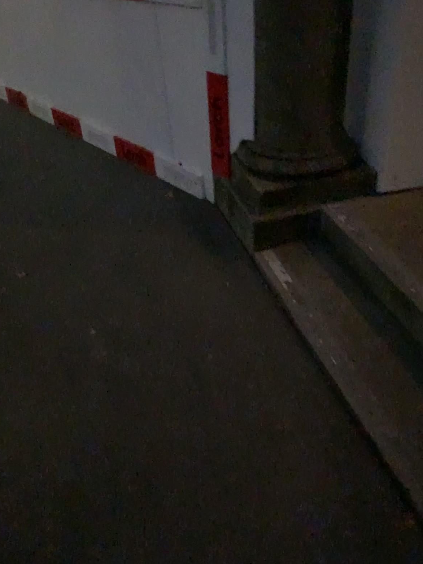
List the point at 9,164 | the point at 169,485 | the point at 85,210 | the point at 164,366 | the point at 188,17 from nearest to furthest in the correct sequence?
the point at 169,485
the point at 164,366
the point at 188,17
the point at 85,210
the point at 9,164

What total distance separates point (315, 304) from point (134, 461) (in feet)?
3.14

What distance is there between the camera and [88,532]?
155 cm

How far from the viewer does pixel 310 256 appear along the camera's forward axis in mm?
2568

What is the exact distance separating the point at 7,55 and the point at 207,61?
9.54 feet

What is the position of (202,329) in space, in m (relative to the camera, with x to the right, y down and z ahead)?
(-0.04, 0.19, 2.27)

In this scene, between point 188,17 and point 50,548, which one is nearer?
point 50,548

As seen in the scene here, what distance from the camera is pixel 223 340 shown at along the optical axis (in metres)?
2.20

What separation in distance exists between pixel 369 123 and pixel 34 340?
178 cm

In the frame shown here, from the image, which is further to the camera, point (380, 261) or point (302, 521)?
point (380, 261)

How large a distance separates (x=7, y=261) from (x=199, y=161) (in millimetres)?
1145

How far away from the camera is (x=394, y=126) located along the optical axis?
2.47 metres

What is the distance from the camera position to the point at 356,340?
81.6 inches

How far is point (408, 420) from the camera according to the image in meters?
1.73

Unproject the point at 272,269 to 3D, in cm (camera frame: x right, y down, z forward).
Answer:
(27, -5, 251)

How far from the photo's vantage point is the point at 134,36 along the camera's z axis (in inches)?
128

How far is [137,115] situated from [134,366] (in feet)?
6.54

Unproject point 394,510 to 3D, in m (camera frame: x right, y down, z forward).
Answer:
(0.49, 0.61, 1.51)

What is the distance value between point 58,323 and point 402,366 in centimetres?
136

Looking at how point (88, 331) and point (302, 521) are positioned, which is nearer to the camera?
point (302, 521)

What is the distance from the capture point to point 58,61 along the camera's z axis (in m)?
4.24

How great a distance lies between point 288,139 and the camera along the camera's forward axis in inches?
101

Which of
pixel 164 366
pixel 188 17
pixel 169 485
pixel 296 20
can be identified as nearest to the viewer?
pixel 169 485
